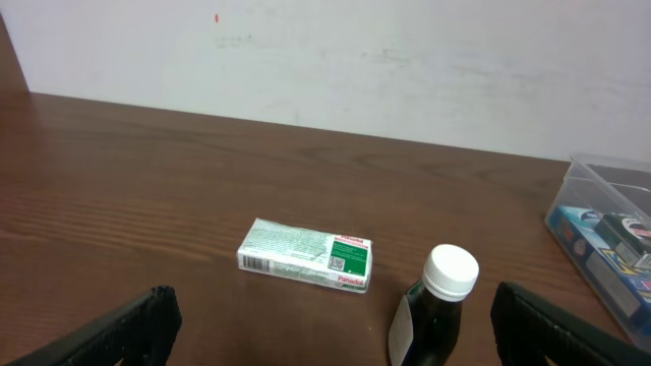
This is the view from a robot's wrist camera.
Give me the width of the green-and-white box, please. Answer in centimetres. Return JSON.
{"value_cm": 4.9}
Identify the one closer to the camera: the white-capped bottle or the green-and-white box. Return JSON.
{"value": "white-capped bottle"}
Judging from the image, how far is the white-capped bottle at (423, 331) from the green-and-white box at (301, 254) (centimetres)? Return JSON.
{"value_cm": 13.0}
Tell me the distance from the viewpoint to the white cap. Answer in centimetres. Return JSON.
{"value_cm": 19.3}
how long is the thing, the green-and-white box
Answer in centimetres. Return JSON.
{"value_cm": 12.2}
